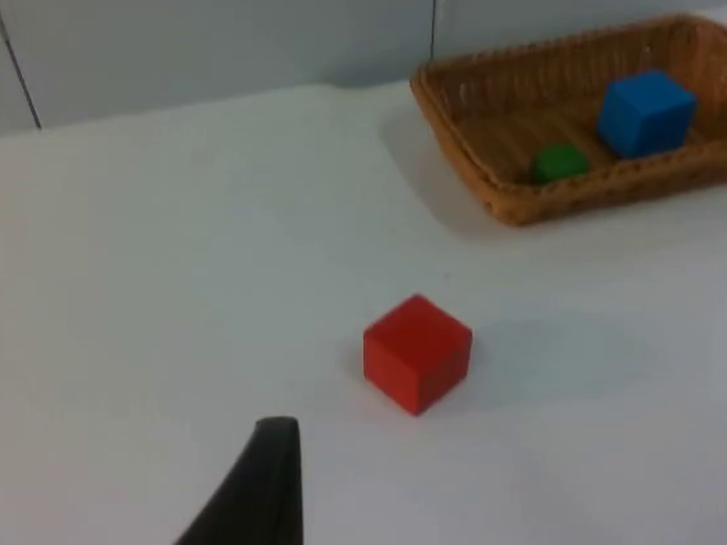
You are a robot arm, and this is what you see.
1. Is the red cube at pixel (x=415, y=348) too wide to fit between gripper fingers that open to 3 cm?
Yes
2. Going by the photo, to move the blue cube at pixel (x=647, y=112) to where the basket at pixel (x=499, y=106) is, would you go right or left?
left
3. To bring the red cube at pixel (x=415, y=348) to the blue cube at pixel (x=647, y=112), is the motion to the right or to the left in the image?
right
